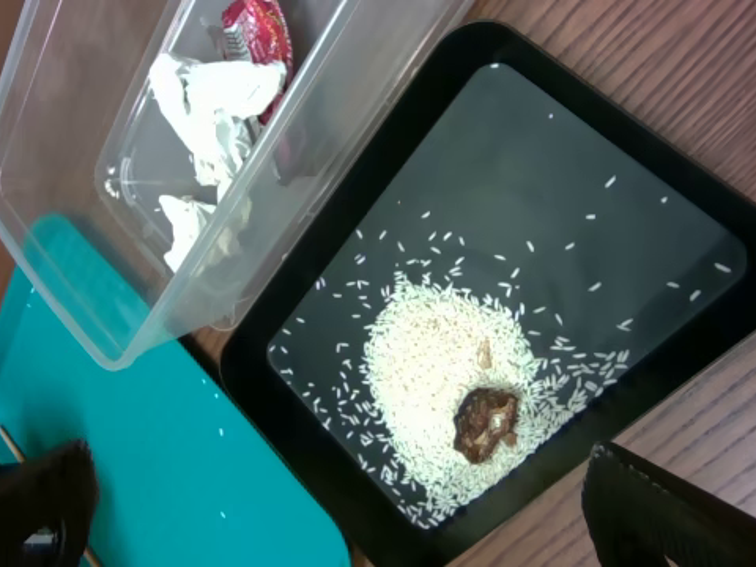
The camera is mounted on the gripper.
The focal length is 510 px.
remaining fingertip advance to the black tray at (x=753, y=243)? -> ~5.8 in
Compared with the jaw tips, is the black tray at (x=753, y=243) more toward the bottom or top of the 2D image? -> Top
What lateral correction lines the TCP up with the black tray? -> Right: 7.4 in
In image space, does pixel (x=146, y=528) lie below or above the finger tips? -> Below
